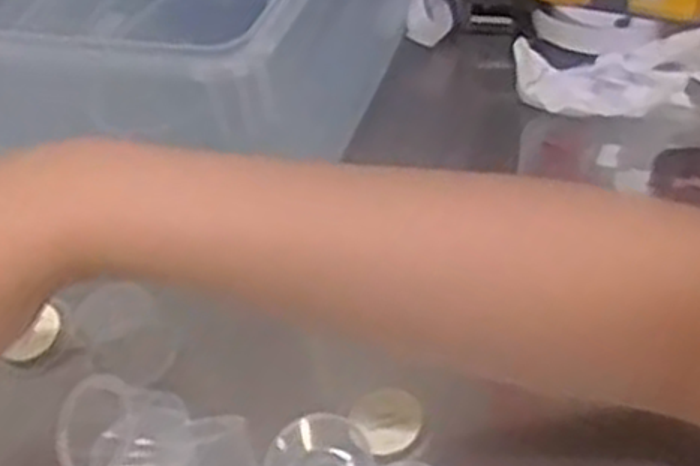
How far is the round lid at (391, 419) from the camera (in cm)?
44.9
